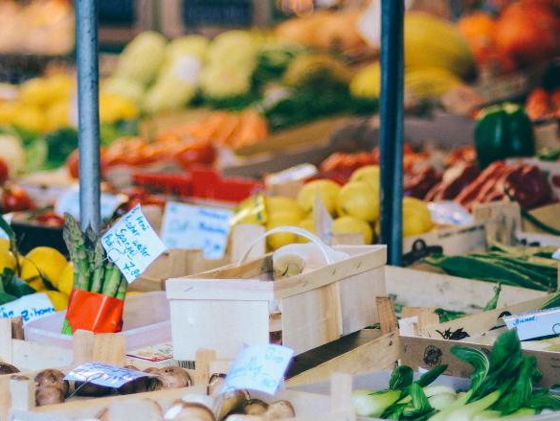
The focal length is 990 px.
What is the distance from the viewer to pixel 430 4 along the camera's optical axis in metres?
7.38

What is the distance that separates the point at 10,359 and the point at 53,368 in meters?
0.28

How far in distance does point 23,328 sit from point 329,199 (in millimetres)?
1398

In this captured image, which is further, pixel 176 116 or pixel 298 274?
pixel 176 116

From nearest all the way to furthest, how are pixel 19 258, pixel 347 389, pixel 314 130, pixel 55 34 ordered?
pixel 347 389, pixel 19 258, pixel 314 130, pixel 55 34

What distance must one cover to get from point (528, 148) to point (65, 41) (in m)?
6.03

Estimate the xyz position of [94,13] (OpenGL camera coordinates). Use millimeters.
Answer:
(-520, 549, -2770)

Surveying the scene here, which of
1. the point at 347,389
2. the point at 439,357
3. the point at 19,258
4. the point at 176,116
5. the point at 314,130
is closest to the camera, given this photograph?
the point at 347,389

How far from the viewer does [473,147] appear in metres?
4.99

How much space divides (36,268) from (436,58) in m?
3.84

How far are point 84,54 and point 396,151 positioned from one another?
40.0 inches

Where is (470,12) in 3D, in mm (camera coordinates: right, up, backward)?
(1894, 1961, -9885)

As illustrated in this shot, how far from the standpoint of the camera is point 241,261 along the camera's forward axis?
2.55 metres

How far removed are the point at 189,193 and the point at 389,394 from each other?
8.07ft

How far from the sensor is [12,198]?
432cm

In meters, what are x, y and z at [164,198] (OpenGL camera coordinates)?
(-0.52, 0.06, -4.40)

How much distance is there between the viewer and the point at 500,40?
6.32 metres

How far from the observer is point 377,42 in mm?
6636

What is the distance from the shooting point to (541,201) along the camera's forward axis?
3882 millimetres

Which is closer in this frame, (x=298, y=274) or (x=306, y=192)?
(x=298, y=274)

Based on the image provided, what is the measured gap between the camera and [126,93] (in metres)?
7.20

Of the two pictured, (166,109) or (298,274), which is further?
(166,109)

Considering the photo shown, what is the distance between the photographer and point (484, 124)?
4416 mm
